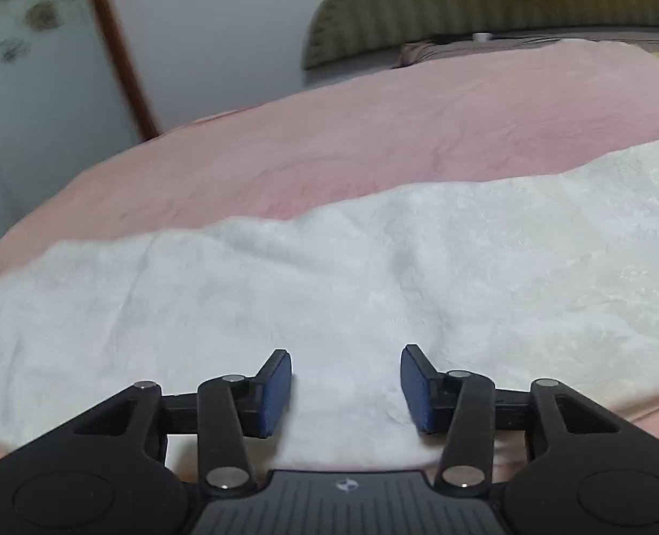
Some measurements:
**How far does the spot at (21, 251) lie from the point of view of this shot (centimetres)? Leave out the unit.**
57.6

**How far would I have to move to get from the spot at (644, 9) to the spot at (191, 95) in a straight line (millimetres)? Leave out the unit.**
1876

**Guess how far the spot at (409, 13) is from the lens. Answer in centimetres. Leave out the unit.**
118.6

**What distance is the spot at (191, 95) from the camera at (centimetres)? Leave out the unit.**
153.4

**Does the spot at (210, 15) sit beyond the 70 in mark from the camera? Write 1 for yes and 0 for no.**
0

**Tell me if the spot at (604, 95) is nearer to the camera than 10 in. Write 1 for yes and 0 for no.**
0

